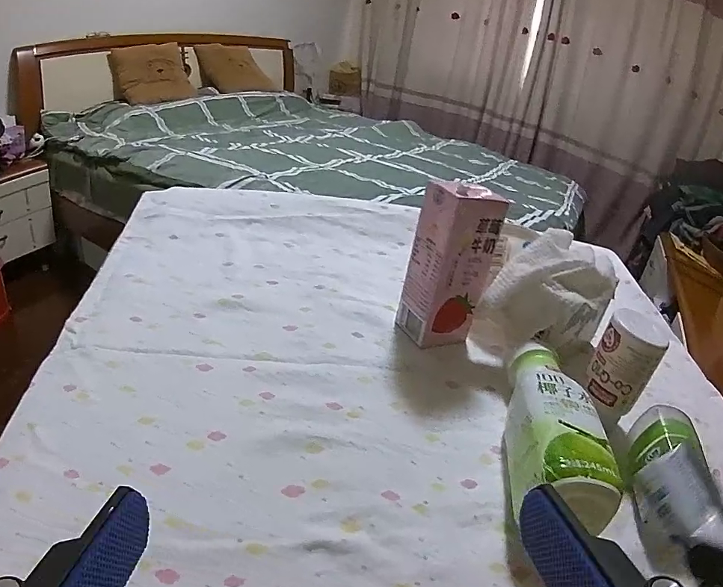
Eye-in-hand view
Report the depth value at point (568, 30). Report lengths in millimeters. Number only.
2599

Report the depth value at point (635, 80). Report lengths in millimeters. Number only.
2488

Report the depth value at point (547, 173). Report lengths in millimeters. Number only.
2271

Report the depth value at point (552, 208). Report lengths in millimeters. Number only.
1568

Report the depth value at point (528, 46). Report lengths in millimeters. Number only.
2788

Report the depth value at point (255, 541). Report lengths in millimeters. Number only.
189

